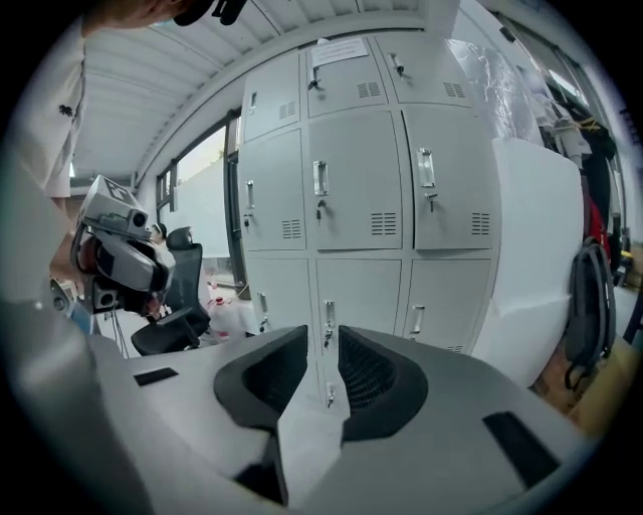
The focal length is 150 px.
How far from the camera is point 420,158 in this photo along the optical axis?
327 mm

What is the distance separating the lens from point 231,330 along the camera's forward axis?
116.3 centimetres

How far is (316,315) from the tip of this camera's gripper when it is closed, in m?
0.462

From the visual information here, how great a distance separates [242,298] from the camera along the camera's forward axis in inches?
56.10

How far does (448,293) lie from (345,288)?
0.328 meters

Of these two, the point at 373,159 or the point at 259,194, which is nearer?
the point at 373,159

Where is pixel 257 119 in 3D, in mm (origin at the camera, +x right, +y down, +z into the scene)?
(-264, -559, 471)

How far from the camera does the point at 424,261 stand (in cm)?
39.0

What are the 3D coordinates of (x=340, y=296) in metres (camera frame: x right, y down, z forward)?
(0.060, 0.136, 0.493)

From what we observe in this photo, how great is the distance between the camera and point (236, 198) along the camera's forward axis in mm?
1519

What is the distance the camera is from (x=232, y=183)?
1.464 metres

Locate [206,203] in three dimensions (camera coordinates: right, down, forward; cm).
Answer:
(-156.2, -70.0, 170.8)

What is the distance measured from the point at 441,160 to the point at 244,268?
6.245 feet

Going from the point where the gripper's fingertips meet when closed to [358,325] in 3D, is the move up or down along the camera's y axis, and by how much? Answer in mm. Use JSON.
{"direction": "down", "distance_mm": 190}

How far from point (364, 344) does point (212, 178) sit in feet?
7.758

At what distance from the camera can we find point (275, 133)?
1.510ft

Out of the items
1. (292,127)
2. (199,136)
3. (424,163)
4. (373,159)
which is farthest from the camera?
(199,136)

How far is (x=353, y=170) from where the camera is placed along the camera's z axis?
1.330 feet

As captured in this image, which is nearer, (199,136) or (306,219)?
(306,219)

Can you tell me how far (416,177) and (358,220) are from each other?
20.2 centimetres

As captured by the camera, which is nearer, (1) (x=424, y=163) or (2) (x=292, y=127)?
(1) (x=424, y=163)

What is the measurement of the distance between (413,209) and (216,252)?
2.171m

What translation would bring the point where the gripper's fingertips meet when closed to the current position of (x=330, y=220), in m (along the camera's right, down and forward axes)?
(0.031, -0.158, 0.348)

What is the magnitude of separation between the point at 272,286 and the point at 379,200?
1.588 ft

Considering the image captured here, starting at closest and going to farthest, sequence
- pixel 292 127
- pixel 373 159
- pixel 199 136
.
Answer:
pixel 373 159 → pixel 292 127 → pixel 199 136

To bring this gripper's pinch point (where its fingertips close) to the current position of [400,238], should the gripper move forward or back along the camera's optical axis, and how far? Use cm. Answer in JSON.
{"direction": "forward", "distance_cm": 29.5}

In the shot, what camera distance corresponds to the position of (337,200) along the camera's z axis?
43.6 cm
